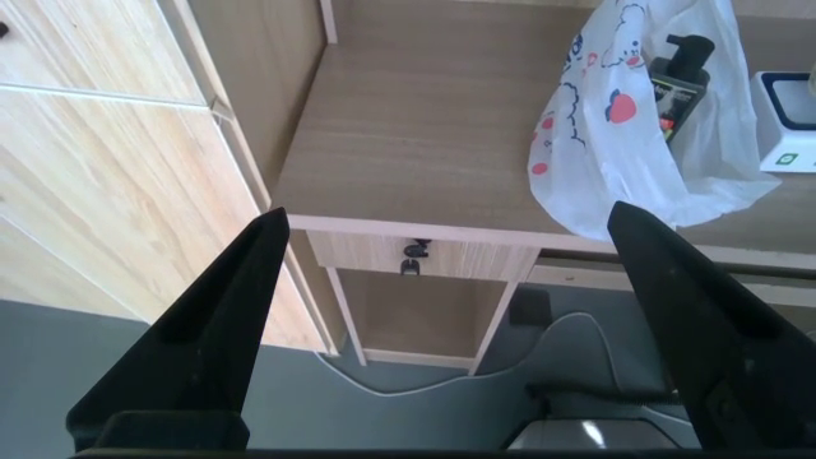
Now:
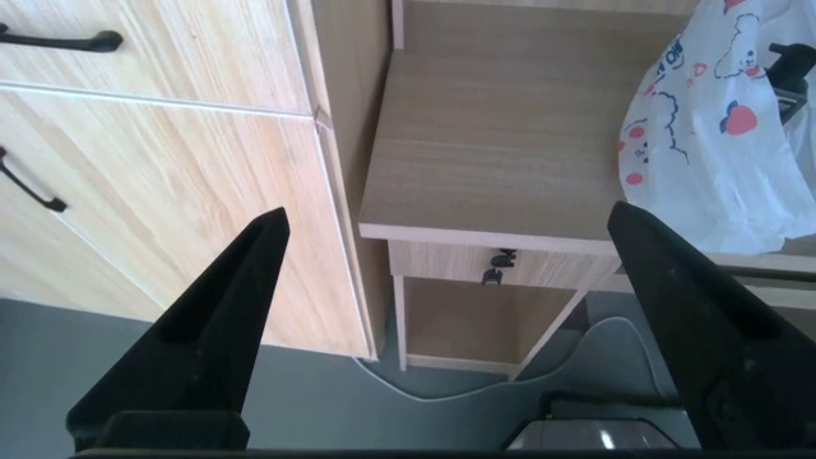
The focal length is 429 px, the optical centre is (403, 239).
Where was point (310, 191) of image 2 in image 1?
[226, 182]
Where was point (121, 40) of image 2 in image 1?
[7, 29]
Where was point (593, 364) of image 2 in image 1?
[554, 359]
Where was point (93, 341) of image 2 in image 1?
[59, 335]
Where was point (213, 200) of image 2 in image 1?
[137, 191]
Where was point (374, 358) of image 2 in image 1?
[334, 353]
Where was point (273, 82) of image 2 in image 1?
[162, 72]
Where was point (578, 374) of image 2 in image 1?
[538, 369]
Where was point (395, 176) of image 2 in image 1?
[311, 167]
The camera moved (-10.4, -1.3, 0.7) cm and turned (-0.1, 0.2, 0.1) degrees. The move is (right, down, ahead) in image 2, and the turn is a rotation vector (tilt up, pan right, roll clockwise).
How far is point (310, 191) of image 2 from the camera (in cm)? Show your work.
In image 1: (226, 182)
Lens distortion: small
Without the rotation = (226, 182) rotated by (0.1, -0.2, -0.1) degrees = (224, 181)
Parallax in x = 224 - 310 = -86 px
Pixels from centre = 224 - 403 = -179 px
Depth = (focal length × move right - pixels from centre × move ahead) / parallax = (429 × (-10.4) - (-179) × 0.7) / (-86) = (-4461.6 - (-125.3)) / (-86) = -4336.3 / (-86) = 50.4 cm
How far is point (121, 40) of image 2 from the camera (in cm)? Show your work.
In image 1: (7, 29)
Lens distortion: small
Without the rotation = (7, 29) rotated by (0.1, -0.2, -0.1) degrees = (4, 28)
Parallax in x = 4 - 121 = -117 px
Pixels from centre = 4 - 403 = -399 px
Depth = (focal length × move right - pixels from centre × move ahead) / parallax = (429 × (-10.4) - (-399) × 0.7) / (-117) = (-4461.6 - (-279.3)) / (-117) = -4182.3 / (-117) = 35.7 cm
